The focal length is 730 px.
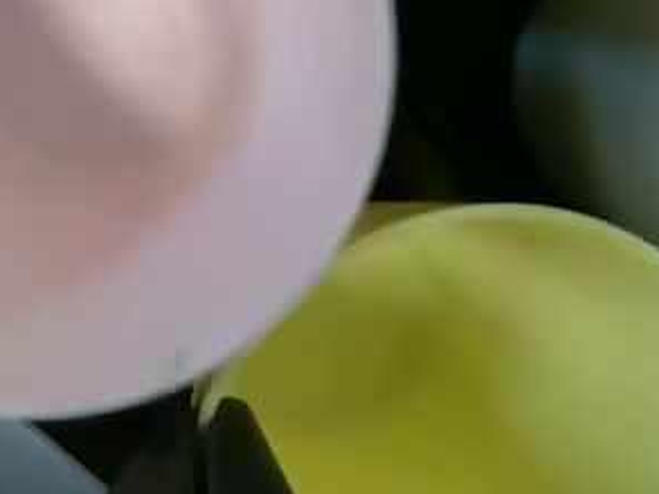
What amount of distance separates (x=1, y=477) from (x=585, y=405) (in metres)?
0.132

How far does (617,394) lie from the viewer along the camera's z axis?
133mm

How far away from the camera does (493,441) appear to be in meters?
0.150

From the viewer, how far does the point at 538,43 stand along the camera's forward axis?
16.0 centimetres

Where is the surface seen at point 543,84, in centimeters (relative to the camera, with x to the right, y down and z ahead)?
(4.1, -3.3, 15.8)

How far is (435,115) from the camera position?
0.173m

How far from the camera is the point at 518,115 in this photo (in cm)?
17.2

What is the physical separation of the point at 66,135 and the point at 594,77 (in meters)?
0.099

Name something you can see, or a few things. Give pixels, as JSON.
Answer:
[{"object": "pale pink cup", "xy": [5, 86]}]

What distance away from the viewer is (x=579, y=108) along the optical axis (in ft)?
0.473

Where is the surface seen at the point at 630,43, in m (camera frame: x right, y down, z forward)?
(0.047, -0.033, 0.130)

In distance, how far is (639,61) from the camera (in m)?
0.127

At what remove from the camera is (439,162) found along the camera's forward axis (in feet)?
0.580
